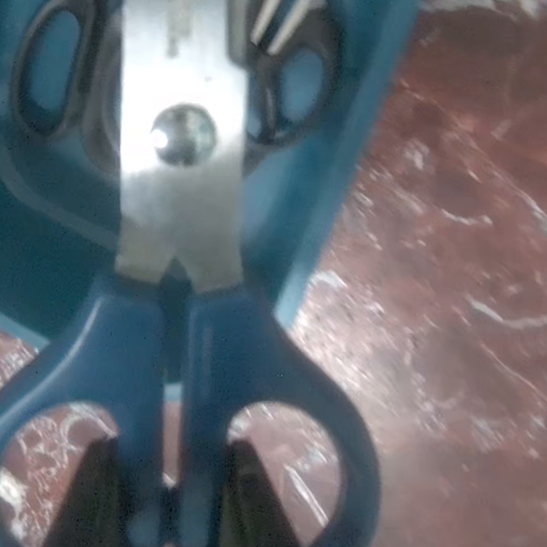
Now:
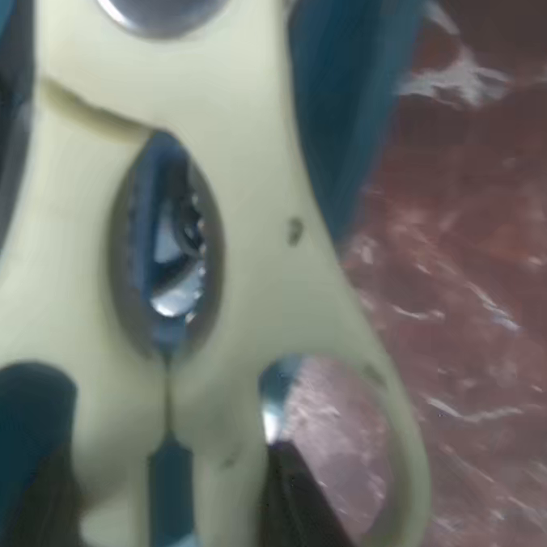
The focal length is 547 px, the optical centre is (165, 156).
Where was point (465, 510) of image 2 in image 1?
[505, 413]
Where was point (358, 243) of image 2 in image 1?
[410, 148]
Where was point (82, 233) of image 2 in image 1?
moved
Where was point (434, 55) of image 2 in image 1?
out of view
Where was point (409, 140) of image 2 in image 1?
[465, 50]
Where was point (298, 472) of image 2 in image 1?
on the gripper
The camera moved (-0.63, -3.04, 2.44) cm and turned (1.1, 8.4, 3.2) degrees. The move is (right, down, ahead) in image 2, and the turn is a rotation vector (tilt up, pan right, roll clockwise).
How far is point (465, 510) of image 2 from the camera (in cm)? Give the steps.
In image 1: (505, 413)
Lens distortion: small, but non-square pixels can throw off triangulation
Depth by eye ≈ 19.4 cm
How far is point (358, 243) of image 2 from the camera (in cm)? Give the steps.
In image 1: (410, 148)
Lens distortion: small, but non-square pixels can throw off triangulation
Depth by eye ≈ 18.6 cm
